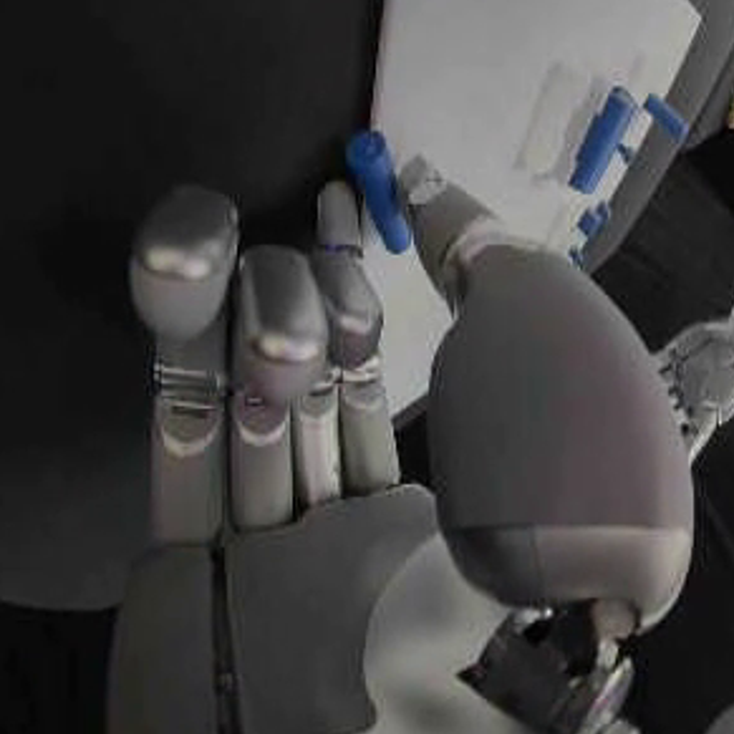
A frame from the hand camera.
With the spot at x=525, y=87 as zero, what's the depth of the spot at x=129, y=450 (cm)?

4.8 centimeters

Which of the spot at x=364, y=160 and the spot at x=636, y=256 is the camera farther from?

The spot at x=636, y=256

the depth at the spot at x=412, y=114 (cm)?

11.7 centimeters

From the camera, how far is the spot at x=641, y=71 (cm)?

17.2 centimeters

